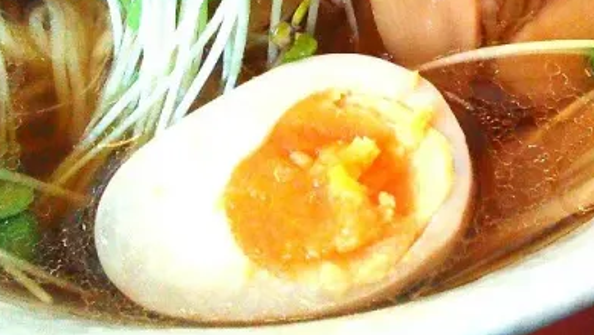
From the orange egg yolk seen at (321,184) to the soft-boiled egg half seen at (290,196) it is 0.2 inches.
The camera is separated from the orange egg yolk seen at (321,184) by 8.0 inches.
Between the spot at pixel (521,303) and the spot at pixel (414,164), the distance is 1.5 inches.
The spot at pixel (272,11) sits 9.2 inches from the camera.
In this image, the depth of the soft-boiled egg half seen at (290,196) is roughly 8.0 inches.
